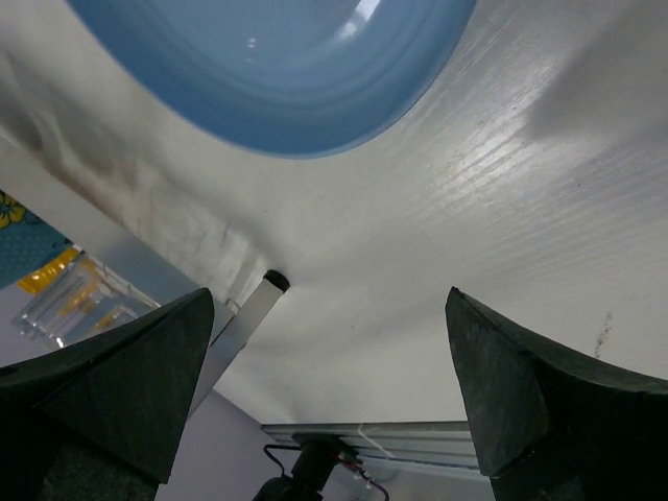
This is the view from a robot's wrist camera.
The remaining forward travel before the fingers are even with the blue plate at (x=282, y=77) is 10.2 cm.
Compared with the jaws, the blue plate at (x=282, y=77) is off to the left.
